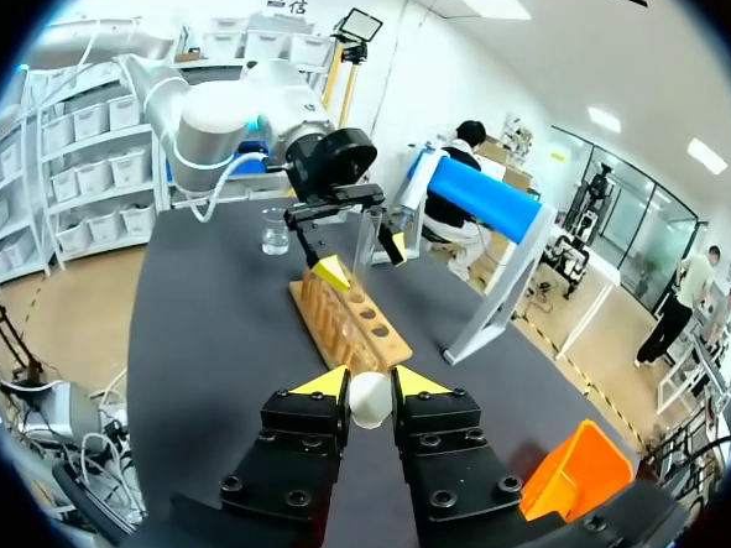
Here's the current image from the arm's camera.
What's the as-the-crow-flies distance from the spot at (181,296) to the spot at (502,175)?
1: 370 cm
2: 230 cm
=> 2
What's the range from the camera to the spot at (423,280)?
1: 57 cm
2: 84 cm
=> 1
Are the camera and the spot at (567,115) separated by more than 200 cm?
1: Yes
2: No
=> 1
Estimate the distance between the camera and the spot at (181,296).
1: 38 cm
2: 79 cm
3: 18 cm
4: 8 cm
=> 1
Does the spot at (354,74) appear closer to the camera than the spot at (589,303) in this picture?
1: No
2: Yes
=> 2
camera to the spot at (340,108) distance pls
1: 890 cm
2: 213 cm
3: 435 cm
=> 2
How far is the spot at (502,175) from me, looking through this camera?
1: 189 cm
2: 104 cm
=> 1
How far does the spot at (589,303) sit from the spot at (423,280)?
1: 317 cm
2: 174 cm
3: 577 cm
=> 1
